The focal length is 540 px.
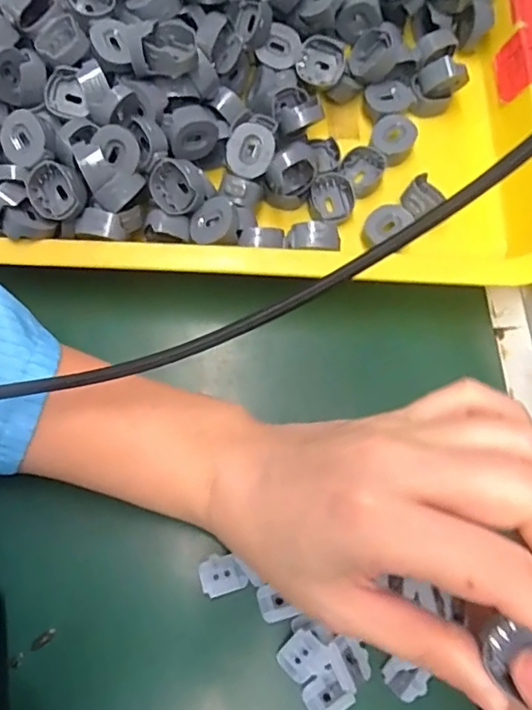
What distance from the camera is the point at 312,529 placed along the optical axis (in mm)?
174

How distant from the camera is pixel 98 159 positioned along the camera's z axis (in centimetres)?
26.6

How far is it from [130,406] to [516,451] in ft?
0.455

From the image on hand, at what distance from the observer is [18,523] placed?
0.279 meters

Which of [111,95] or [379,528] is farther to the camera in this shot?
[111,95]

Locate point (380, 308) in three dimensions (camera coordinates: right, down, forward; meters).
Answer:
(0.063, -0.027, 0.314)

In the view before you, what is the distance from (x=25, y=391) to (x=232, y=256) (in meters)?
0.125

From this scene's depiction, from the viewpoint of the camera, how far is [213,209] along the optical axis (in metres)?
0.288

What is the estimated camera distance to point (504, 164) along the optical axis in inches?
6.68

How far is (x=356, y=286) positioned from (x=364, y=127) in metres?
0.115

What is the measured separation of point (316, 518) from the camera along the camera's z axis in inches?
6.84

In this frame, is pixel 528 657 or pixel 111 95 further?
pixel 111 95

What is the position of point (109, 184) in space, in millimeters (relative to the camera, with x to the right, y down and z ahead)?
(-80, -86, 265)

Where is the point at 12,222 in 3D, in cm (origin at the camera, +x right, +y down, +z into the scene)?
(-12.9, -6.7, 26.1)

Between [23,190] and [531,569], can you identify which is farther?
[23,190]

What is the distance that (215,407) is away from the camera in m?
0.225

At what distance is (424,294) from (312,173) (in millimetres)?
92

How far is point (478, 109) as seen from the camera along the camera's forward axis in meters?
0.359

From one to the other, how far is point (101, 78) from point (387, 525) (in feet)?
0.817

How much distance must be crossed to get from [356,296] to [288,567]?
0.571ft

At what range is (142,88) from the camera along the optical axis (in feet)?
0.939

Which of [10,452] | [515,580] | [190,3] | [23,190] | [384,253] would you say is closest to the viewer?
[515,580]

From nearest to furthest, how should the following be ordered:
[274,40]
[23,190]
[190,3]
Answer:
[23,190] → [190,3] → [274,40]
